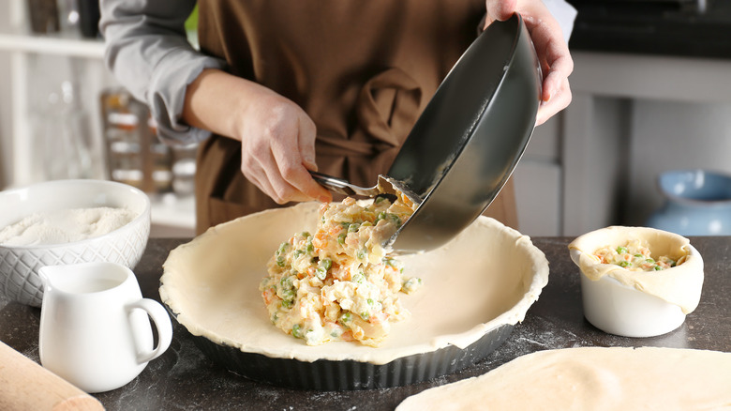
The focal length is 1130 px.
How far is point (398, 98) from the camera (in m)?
1.084
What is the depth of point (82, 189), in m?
0.996
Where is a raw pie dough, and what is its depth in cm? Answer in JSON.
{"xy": [438, 310], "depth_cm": 92.5}
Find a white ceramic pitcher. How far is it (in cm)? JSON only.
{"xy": [98, 325], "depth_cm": 80.0}
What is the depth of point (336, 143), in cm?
109.3
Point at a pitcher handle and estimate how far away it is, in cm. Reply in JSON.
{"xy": [158, 325], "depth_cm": 80.9}
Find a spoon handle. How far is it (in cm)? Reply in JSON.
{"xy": [343, 186], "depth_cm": 90.0}
